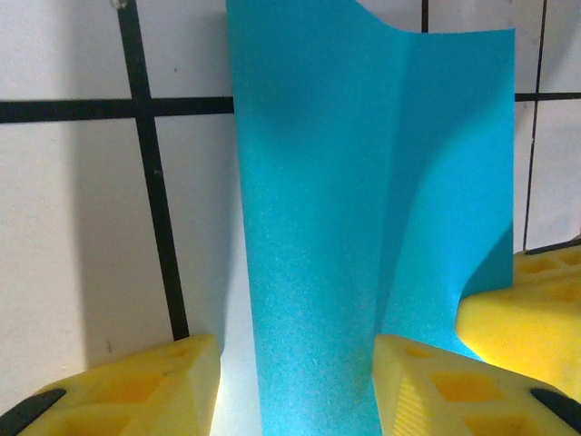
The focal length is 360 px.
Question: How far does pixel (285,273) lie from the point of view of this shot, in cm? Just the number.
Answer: 9.3

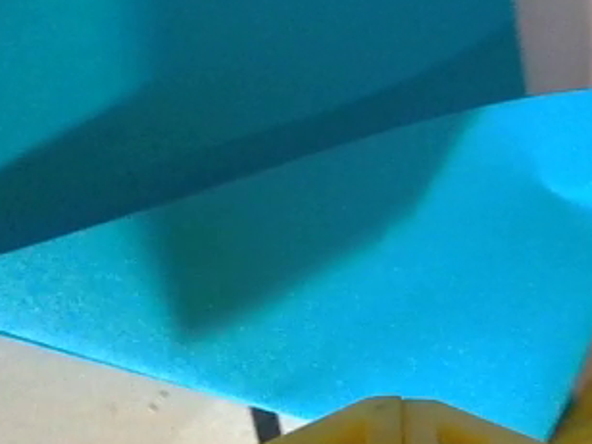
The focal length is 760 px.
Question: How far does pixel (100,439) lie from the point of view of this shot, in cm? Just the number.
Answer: 9.7

